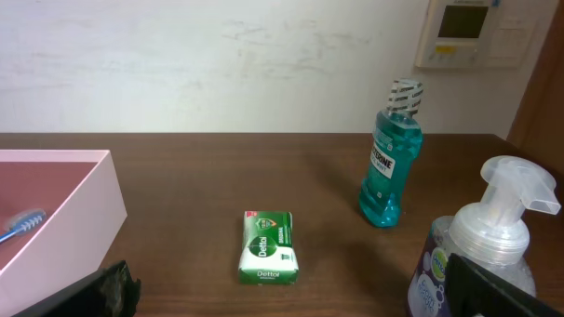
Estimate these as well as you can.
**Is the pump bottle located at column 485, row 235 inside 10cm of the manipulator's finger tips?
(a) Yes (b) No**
(b) No

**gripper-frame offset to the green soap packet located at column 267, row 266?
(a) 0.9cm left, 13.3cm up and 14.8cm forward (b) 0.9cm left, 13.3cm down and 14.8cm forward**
(b) 0.9cm left, 13.3cm down and 14.8cm forward

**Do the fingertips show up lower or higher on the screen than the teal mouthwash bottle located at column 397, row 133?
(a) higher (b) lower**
(b) lower

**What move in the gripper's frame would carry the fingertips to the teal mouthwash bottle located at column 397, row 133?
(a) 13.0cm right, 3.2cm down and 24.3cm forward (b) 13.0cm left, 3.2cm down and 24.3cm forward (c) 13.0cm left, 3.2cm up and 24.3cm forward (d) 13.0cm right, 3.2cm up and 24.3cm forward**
(a) 13.0cm right, 3.2cm down and 24.3cm forward

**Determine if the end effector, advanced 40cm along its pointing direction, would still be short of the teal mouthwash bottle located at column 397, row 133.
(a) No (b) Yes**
(a) No

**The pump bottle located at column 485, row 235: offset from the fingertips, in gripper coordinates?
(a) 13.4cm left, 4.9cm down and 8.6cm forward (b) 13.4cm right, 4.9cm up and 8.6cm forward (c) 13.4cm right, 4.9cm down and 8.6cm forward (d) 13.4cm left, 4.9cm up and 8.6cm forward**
(c) 13.4cm right, 4.9cm down and 8.6cm forward

